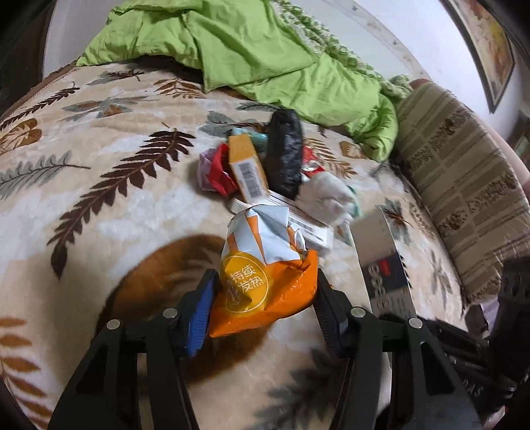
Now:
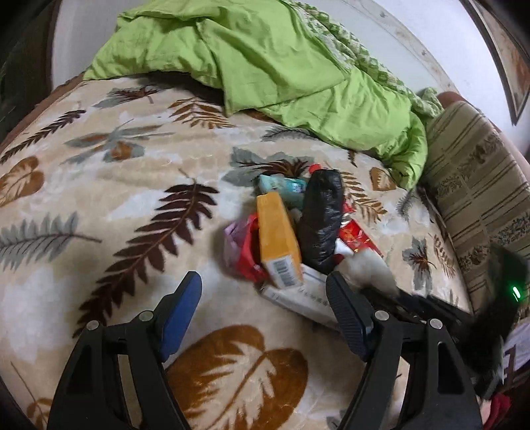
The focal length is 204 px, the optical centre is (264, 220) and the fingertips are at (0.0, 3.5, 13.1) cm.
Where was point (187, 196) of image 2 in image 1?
[168, 139]
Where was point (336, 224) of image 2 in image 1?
[298, 153]
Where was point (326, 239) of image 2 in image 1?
[290, 167]
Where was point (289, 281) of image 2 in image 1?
[254, 191]
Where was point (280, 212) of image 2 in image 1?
[246, 140]
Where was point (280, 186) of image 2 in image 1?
[250, 134]
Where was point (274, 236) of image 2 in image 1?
[240, 150]
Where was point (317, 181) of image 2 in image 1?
[277, 118]
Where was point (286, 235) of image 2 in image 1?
[251, 150]
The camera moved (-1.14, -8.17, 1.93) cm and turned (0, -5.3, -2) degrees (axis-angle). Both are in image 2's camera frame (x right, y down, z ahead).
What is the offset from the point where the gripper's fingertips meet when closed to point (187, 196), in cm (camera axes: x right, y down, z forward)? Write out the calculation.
Same point in image 1: (168, 139)
Lens distortion: too large to triangulate
Depth: about 22.0 cm
Right of the camera: about -8.7 cm
Down from the camera: about -2.7 cm
Offset = (right, down, depth) - fingertips = (-8.7, -2.7, 22.0) - (0.0, 3.5, 13.1) = (-8.7, -6.2, 8.9) cm
Between the fingers? no
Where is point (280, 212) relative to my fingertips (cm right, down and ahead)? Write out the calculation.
Same point in image 1: (246, 140)
Lens distortion: too large to triangulate
Depth: about 19.3 cm
Right of the camera = (x - centre x) * depth / focal length = (280 - 264) * 19.3 / 204 = 1.5 cm
Down from the camera = (y - centre y) * depth / focal length = (212 - 220) * 19.3 / 204 = -0.8 cm
Offset = (right, down, depth) - fingertips = (1.5, -0.8, 19.3) - (0.0, 3.5, 13.1) = (1.5, -4.3, 6.2) cm
Between the fingers? no
